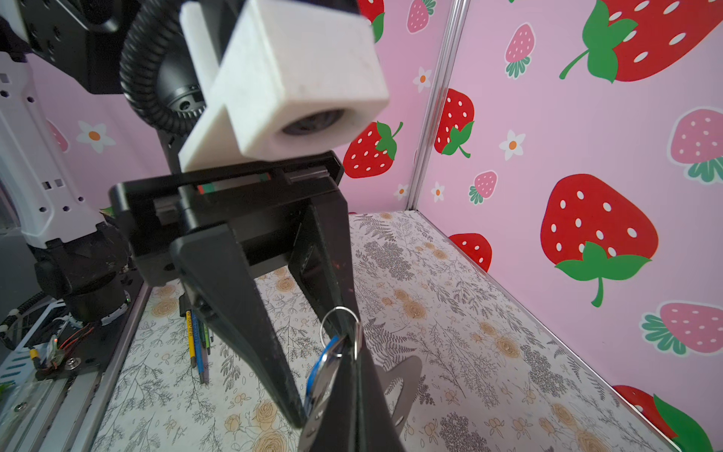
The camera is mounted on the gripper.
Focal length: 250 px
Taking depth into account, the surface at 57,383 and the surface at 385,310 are 47.1 cm apart.
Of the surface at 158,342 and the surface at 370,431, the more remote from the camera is the surface at 158,342.
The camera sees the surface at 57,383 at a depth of 32.4 cm.
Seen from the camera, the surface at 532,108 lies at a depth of 54.4 cm.
